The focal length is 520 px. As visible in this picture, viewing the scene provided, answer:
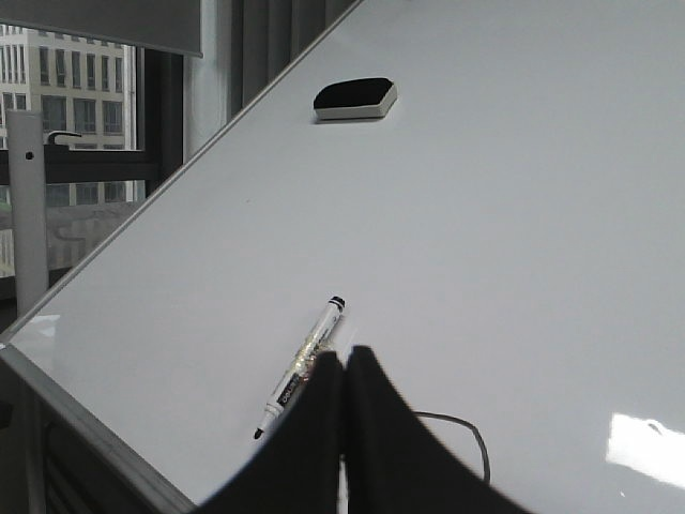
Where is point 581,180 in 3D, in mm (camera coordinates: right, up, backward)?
(217, 60, -487)

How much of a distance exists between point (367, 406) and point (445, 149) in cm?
53.8

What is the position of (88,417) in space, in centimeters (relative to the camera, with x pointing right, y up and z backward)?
(-25.5, -16.9, -52.2)

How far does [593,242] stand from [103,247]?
0.62 metres

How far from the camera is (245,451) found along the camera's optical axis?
43.0 centimetres

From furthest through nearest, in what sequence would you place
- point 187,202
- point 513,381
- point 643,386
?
point 187,202, point 513,381, point 643,386

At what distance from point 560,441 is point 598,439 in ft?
0.08

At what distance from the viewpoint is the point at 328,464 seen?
0.07 m

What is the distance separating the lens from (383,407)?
87 mm

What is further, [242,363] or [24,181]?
[24,181]

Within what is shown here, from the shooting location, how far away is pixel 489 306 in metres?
0.43

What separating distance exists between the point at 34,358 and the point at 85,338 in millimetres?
71

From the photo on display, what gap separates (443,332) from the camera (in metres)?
0.43

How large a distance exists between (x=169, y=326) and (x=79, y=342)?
0.13 metres

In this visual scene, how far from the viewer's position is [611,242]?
16.99 inches

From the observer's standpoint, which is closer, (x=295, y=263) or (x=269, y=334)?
(x=269, y=334)

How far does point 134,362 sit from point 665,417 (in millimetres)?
478

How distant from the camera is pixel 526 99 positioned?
0.60 metres

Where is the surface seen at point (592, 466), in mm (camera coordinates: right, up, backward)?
(153, -137, -329)

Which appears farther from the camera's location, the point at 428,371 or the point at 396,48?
the point at 396,48

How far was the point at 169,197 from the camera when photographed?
2.522ft

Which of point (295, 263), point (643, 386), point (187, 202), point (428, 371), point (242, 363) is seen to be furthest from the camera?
point (187, 202)

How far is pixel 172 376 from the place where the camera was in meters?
0.52
